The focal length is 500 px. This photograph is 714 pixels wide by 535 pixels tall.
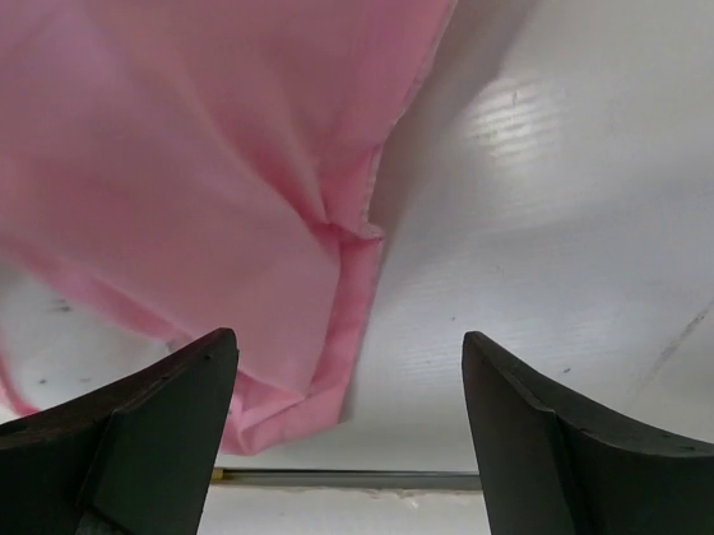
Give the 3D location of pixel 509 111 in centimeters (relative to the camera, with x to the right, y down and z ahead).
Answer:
(7.0, -7.2, 23.1)

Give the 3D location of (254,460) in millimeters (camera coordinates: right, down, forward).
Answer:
(-80, 150, 384)

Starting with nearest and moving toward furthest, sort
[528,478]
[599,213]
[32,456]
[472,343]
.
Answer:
[32,456] → [528,478] → [472,343] → [599,213]

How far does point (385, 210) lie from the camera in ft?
0.90

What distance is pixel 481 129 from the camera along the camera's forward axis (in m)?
0.24

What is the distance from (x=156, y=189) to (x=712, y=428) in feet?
0.97

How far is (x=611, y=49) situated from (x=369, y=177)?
118 millimetres

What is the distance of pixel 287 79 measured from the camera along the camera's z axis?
0.771ft

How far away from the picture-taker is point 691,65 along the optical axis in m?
0.19

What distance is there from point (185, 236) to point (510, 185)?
170mm

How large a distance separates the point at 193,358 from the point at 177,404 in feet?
0.05

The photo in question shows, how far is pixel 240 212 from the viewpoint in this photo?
260 mm

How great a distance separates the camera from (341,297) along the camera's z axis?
0.29m

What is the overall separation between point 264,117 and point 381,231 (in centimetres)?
8.3

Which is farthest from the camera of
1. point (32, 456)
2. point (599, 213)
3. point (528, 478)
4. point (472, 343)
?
point (599, 213)

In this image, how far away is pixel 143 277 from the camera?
279 millimetres

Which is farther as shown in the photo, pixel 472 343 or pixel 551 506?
pixel 472 343

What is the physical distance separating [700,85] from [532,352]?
139 mm

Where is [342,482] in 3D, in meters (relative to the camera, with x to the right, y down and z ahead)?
(-0.011, 0.152, 0.348)

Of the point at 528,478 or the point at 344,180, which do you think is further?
the point at 344,180

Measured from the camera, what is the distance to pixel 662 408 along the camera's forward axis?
0.769ft

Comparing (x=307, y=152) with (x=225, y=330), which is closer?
(x=225, y=330)

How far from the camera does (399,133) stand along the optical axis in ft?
0.85
